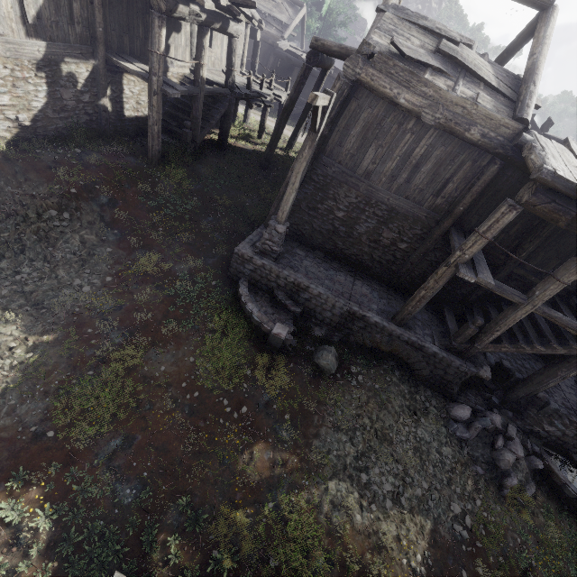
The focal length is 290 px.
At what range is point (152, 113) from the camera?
382 inches

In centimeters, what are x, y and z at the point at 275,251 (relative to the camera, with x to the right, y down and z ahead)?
(-41, -118, 913)

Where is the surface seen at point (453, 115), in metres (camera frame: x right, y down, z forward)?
(4.48, -4.67, 7.80)

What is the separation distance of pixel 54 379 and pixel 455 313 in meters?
12.3

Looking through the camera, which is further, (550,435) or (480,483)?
(550,435)

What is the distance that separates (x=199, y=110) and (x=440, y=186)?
375 inches

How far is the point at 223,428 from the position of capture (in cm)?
694

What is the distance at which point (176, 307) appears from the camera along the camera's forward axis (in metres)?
8.49

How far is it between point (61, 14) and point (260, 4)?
2534 centimetres

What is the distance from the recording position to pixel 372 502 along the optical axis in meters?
7.02

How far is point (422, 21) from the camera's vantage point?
830cm

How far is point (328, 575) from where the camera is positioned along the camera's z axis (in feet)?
19.5

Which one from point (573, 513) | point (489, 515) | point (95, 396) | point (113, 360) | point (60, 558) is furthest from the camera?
point (573, 513)

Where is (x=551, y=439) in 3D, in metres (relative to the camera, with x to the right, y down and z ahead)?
(8.31, 4.77, 9.12)

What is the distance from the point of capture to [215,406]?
7.20 m

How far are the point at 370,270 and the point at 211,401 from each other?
23.7 ft

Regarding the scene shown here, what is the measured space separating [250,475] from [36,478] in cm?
406

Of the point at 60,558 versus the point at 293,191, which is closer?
the point at 60,558

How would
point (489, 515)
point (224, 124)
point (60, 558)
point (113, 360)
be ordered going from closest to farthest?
point (60, 558), point (113, 360), point (489, 515), point (224, 124)

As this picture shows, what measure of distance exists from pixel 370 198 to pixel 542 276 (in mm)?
6125

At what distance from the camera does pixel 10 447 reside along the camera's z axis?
5.50 meters

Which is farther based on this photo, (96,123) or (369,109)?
(96,123)

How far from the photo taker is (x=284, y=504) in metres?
6.21
